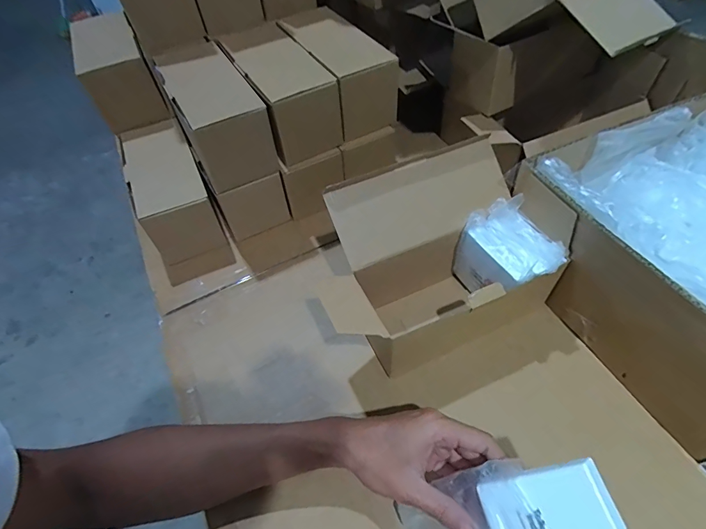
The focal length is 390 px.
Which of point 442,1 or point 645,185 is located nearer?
point 645,185

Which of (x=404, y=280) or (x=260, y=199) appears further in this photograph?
(x=260, y=199)

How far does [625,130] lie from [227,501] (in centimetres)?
57.3

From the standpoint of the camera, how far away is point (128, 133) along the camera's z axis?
60.1 cm

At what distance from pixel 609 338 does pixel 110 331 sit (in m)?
1.496

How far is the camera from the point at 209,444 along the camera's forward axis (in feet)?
1.153

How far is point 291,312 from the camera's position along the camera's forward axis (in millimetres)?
505

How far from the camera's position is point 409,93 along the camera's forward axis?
0.681 m

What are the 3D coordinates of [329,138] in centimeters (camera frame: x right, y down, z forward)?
(-3.4, -17.7, 54.4)

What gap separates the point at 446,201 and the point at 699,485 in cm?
37.1

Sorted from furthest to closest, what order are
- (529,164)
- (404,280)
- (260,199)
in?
1. (260,199)
2. (404,280)
3. (529,164)

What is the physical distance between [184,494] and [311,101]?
0.445 meters

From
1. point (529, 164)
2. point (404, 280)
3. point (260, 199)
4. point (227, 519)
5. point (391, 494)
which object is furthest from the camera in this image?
point (260, 199)

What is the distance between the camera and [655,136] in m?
0.454

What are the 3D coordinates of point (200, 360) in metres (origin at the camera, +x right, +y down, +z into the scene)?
(-0.184, 0.115, 0.468)

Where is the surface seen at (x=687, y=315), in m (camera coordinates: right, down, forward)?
(0.279, 0.042, 0.324)

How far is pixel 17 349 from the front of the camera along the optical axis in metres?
1.320

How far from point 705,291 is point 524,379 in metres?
0.182

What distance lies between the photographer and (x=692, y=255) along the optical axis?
37.3cm

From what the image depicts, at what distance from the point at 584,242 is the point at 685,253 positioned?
0.294 feet

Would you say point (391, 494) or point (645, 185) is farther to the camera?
point (645, 185)

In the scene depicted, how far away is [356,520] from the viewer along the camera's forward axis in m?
0.359

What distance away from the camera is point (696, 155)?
43.9 cm
